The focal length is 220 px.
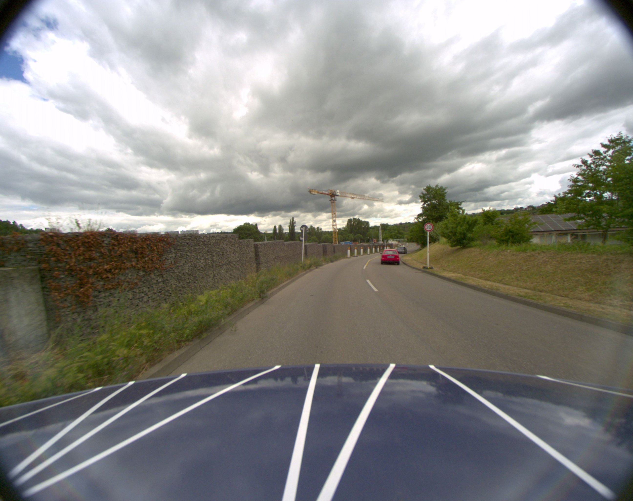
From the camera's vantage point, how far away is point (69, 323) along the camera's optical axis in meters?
3.06

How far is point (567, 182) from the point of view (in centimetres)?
925

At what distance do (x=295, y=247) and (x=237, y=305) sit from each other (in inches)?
483

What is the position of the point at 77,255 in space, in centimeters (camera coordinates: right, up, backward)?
(-351, -4, -324)

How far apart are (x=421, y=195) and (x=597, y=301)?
4534 cm

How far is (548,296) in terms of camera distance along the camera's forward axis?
22.2 ft

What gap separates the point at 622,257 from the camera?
6.85 meters

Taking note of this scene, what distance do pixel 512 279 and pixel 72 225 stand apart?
1303cm

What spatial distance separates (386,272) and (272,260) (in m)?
7.66

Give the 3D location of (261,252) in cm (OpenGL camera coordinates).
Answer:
(-279, 5, -1106)

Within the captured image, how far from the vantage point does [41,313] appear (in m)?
2.96

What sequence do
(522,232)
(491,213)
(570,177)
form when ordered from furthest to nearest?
(491,213) → (522,232) → (570,177)

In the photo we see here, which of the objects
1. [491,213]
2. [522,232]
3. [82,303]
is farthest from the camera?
[491,213]

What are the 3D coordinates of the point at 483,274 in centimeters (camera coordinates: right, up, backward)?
(803, -103, -1077)

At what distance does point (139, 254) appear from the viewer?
423 centimetres

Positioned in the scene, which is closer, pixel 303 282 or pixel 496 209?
pixel 303 282

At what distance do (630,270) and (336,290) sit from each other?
27.2 feet

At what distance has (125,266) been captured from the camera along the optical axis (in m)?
4.00

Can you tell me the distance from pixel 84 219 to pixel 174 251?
1640mm

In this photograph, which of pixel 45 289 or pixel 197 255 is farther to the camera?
pixel 197 255

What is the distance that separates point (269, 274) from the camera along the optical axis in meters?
10.1

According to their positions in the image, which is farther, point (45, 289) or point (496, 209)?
point (496, 209)

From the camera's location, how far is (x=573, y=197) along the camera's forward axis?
9.11m
